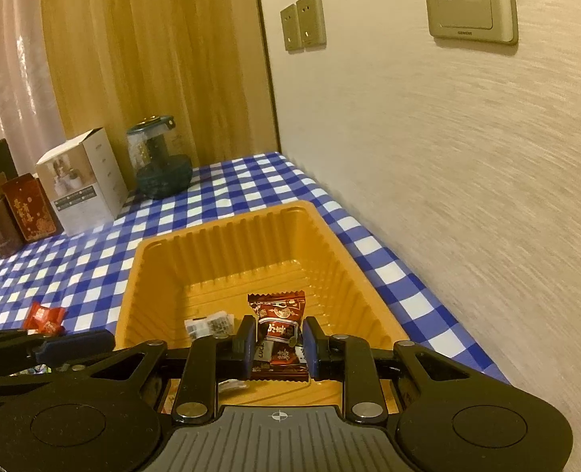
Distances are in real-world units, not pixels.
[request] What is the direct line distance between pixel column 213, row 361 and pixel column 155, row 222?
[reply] 19.4 in
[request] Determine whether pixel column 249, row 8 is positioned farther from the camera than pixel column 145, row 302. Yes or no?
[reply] yes
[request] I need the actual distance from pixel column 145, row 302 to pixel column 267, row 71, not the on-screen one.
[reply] 23.3 in
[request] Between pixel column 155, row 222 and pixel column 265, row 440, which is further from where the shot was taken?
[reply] pixel column 155, row 222
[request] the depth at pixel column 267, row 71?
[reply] 24.9 in
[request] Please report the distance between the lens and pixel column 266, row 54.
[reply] 24.1 in
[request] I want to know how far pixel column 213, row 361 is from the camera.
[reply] 3.0 in
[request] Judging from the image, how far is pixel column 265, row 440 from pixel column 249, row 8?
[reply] 29.6 in
